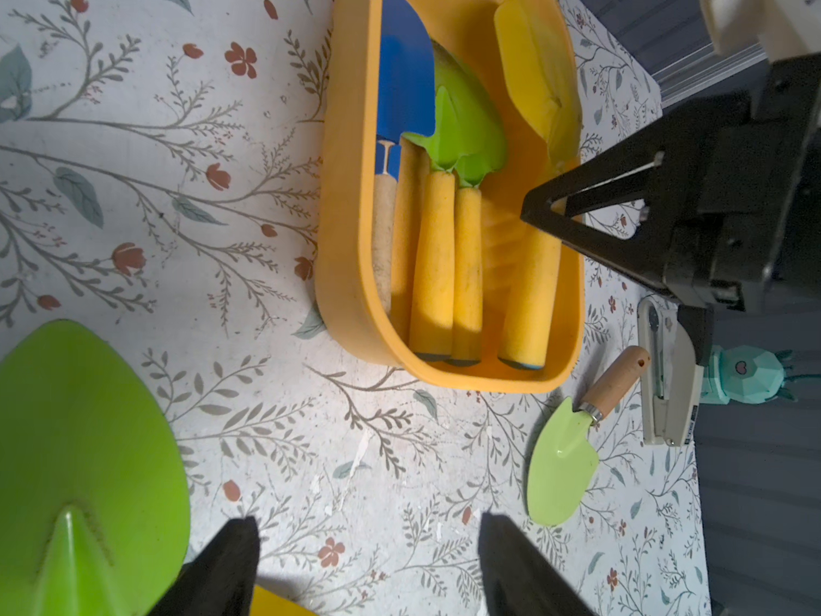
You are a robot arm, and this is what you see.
Compute the distance along the gripper's forward axis from the finger tips to the stapler at [668, 396]. I'd say 25.7 centimetres.
How far must the arm move sideways so the gripper is aligned with the stapler at [668, 396]? Should be 32.9 centimetres right.
